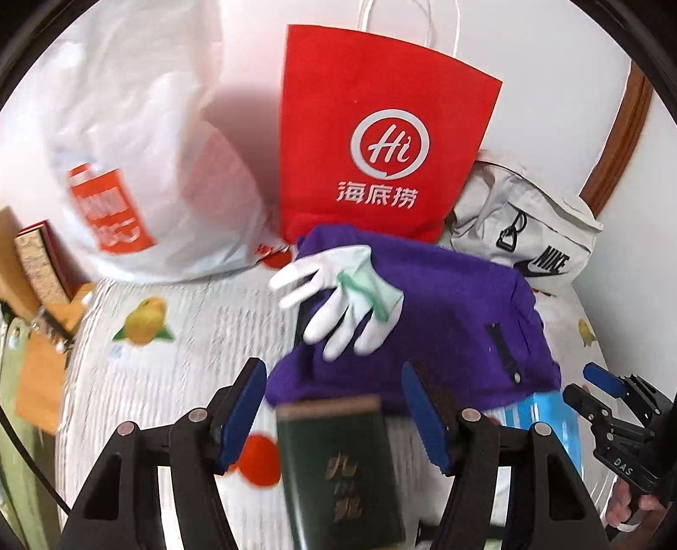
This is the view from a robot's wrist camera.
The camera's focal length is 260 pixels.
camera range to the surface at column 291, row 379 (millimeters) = 199
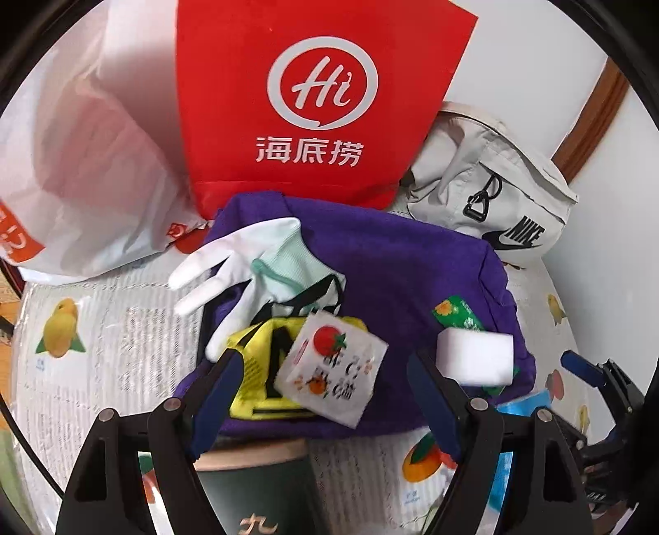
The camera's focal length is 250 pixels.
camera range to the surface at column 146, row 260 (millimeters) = 211
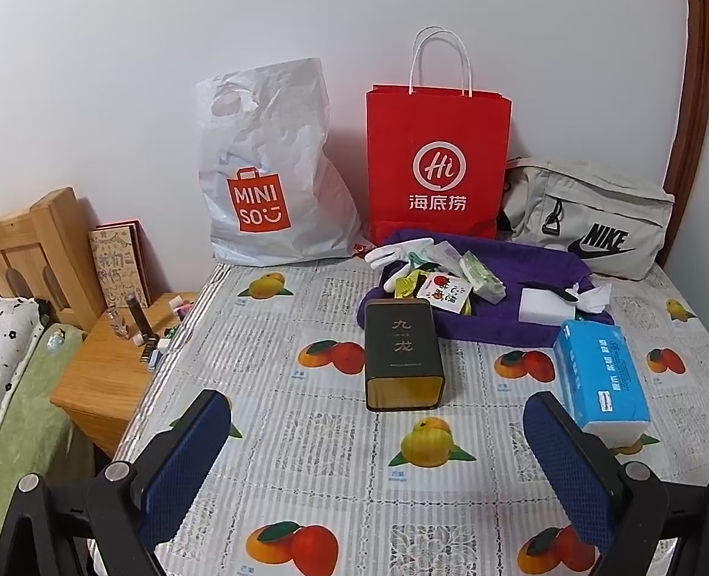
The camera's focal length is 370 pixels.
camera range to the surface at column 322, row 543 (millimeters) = 268
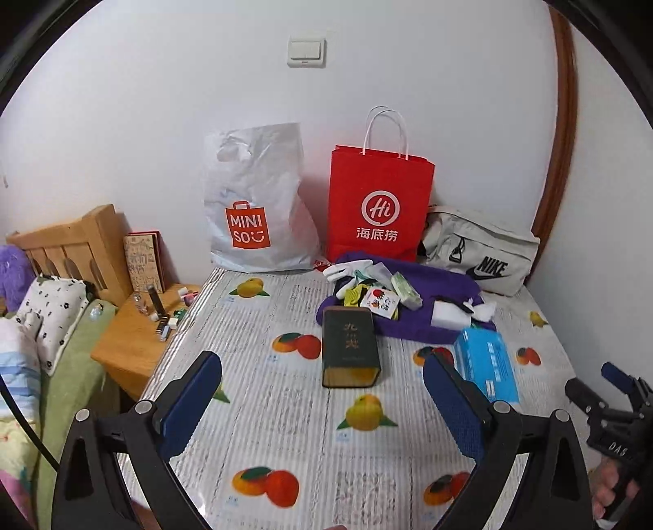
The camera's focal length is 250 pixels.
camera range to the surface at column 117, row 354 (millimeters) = 526
